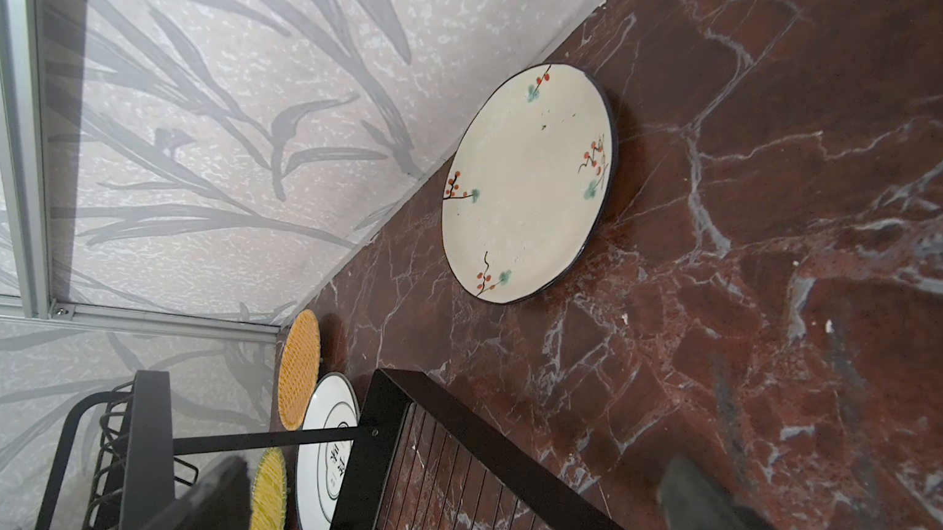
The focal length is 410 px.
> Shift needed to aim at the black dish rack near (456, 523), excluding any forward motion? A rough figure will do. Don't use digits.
zero centimetres to the right and twenty-eight centimetres down
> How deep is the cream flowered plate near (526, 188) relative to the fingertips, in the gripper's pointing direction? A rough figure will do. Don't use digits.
twenty-nine centimetres
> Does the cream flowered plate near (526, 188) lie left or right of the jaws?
right
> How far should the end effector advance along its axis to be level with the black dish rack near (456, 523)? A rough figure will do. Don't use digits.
sixteen centimetres
